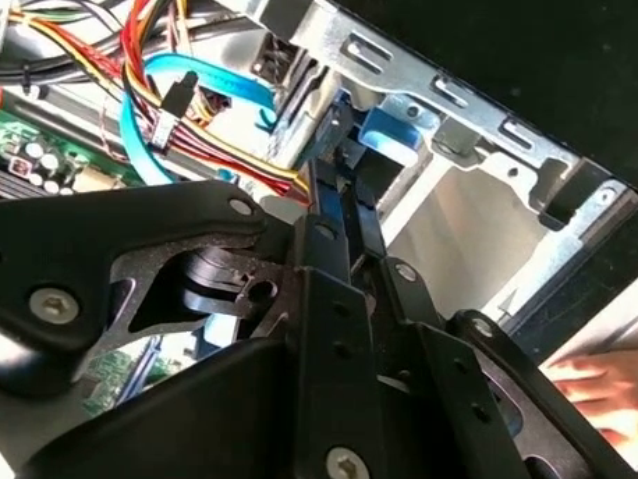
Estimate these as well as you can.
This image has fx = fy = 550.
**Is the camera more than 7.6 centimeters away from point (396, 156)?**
Yes

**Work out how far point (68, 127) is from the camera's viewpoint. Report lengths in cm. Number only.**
30.2

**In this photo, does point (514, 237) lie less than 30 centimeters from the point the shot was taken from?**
Yes

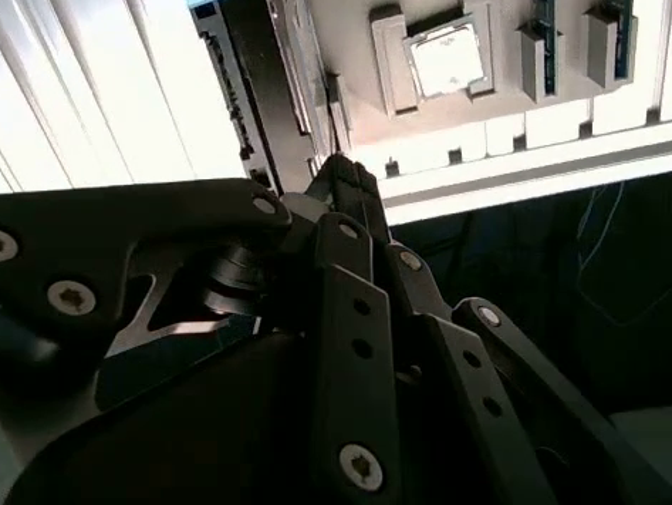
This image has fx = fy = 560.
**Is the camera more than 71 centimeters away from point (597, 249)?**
Yes

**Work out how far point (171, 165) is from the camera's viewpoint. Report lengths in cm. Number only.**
35.0

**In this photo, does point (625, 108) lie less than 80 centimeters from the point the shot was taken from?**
Yes

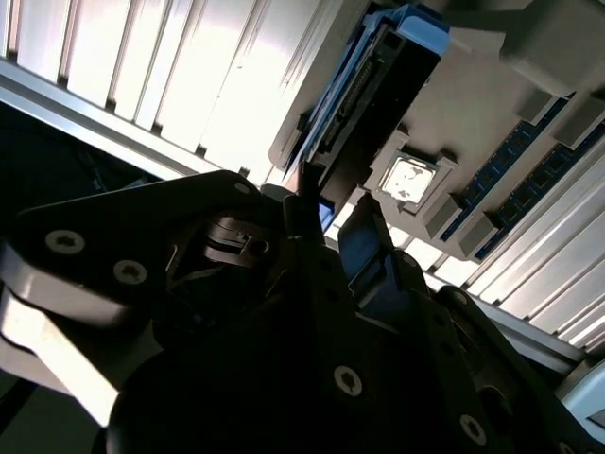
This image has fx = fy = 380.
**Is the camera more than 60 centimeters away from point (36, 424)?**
Yes

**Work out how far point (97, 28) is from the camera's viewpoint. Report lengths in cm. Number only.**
27.4

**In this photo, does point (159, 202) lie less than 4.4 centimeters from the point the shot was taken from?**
No

